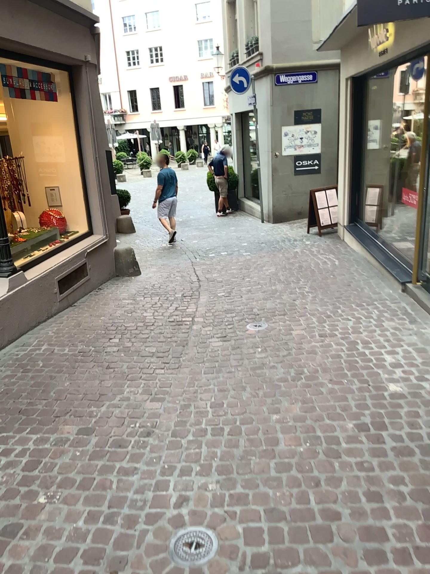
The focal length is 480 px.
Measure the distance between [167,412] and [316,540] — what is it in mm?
1334

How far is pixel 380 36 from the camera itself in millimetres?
3096

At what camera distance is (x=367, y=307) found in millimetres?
4723

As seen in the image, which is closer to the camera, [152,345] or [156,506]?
[156,506]

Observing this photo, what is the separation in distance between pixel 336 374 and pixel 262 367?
56cm

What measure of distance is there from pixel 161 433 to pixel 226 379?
80 cm

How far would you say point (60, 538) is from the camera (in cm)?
206

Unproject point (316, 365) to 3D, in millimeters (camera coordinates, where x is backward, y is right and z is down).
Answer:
(-3584, 766, 637)

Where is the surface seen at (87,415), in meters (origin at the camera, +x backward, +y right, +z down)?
(-3.06, -0.81, 0.86)

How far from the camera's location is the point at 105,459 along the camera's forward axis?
259 cm

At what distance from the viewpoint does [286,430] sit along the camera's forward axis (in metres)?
2.75

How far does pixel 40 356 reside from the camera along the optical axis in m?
4.03

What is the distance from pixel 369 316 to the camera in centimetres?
449

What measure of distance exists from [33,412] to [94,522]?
3.87 feet

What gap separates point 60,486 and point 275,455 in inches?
43.6

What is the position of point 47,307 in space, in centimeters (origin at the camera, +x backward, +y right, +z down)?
(-485, -170, 27)

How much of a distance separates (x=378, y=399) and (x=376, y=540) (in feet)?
3.90

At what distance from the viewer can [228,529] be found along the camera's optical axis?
2049 mm

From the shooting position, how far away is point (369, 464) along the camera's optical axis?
2396mm
